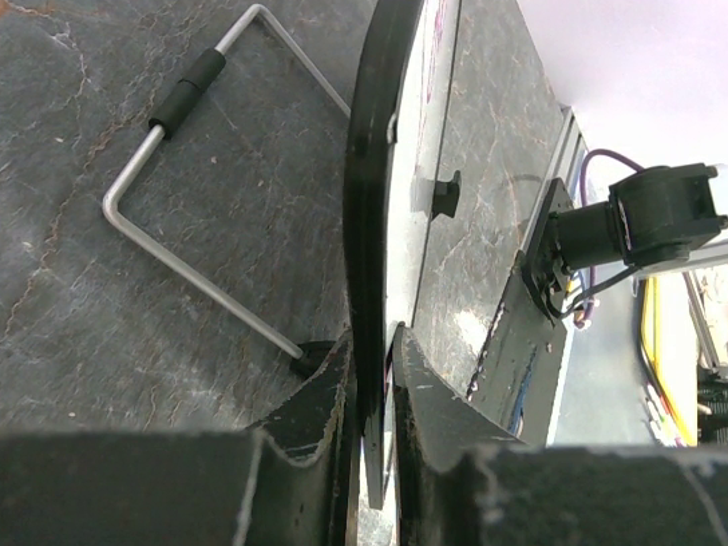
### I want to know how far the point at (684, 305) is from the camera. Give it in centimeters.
about 107.5 centimeters

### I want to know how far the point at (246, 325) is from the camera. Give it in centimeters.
about 22.7 centimeters

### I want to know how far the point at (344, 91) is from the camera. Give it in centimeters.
about 32.0 centimeters

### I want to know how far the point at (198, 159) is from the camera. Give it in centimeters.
about 22.6 centimeters

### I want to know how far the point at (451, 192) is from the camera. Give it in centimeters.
about 33.6 centimeters

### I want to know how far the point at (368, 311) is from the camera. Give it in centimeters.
about 9.3 centimeters

